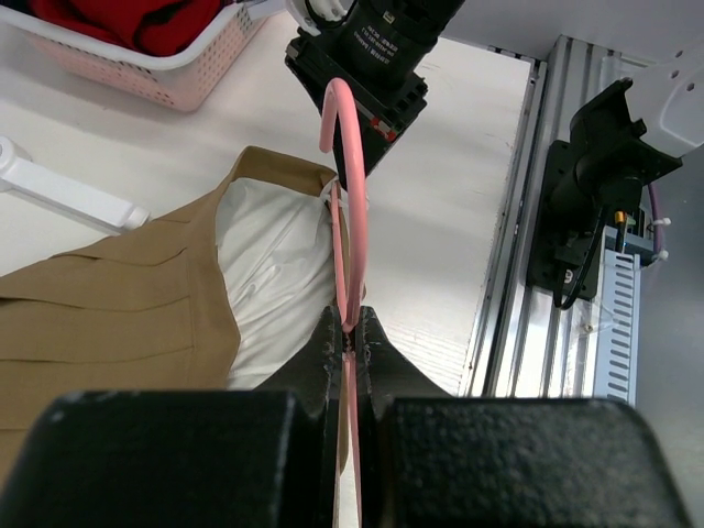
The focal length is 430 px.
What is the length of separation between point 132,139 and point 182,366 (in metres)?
0.285

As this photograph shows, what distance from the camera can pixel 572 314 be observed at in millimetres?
427

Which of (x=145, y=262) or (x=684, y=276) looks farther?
(x=684, y=276)

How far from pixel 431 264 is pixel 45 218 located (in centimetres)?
39.8

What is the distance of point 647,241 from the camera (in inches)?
18.43

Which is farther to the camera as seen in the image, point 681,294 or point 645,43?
point 645,43

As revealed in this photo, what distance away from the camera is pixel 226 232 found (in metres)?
0.440

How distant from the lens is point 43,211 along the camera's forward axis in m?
0.436

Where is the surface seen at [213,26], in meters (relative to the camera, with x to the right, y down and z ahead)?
(-0.141, -0.235, 0.428)

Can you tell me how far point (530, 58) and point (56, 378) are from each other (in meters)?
0.696

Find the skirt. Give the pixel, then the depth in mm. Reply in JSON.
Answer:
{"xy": [121, 319], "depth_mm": 371}

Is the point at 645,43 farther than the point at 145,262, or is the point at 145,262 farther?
the point at 645,43

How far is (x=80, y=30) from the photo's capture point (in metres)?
0.404

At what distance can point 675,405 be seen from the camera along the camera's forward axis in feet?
1.297

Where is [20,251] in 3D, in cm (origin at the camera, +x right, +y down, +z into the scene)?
(-32.8, -0.9, 41.6)

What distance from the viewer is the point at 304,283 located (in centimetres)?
41.2

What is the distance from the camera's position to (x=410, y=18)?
25.5cm

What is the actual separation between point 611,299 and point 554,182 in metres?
0.147

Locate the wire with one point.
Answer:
[352,187]
